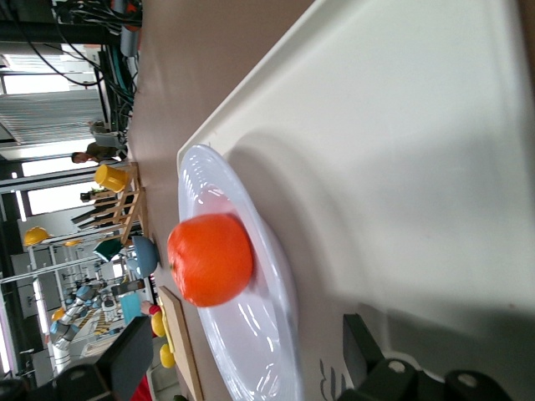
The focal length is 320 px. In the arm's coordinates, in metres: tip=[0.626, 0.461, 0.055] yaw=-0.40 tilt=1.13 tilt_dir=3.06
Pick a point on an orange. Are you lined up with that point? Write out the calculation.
Orange: pixel (209, 246)
Spot straight below the gripper: (278, 308)
Offset right in the picture ≈ -0.089 m
Offset up in the picture ≈ -0.006 m (measured in the arm's xy plane; from this camera angle, the point appears above the landing spot)
Picture right, in the arm's axes = (cos(yaw), sin(yaw)) = (cos(-0.40), sin(-0.40)) = (0.921, -0.389)
Picture up, in the arm's axes = (-sin(yaw), cos(yaw)) = (0.389, 0.921)
Move = offset right × picture right + offset up × picture up = -0.089 × (0.921, -0.389) + (-0.006) × (0.389, 0.921) = (-0.084, 0.029) m
New position = tip + move = (0.626, 0.461) + (-0.084, 0.029) = (0.542, 0.490) m
Distance to move = √((-0.084)² + 0.029²) = 0.089 m
Lined up (within 0.02 m)? 0.089 ≥ 0.02, so no
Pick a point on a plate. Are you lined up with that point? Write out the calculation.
Plate: pixel (252, 330)
Spot straight below the gripper: (278, 308)
Offset right in the picture ≈ -0.089 m
Offset up in the picture ≈ -0.104 m
Picture right, in the arm's axes = (cos(yaw), sin(yaw)) = (cos(-0.40), sin(-0.40)) = (0.921, -0.389)
Picture up, in the arm's axes = (-sin(yaw), cos(yaw)) = (0.389, 0.921)
Move = offset right × picture right + offset up × picture up = -0.089 × (0.921, -0.389) + (-0.104) × (0.389, 0.921) = (-0.122, -0.061) m
New position = tip + move = (0.626, 0.461) + (-0.122, -0.061) = (0.504, 0.400) m
Distance to move = √((-0.122)² + (-0.061)²) = 0.136 m
Lined up (within 0.02 m)? 0.136 ≥ 0.02, so no
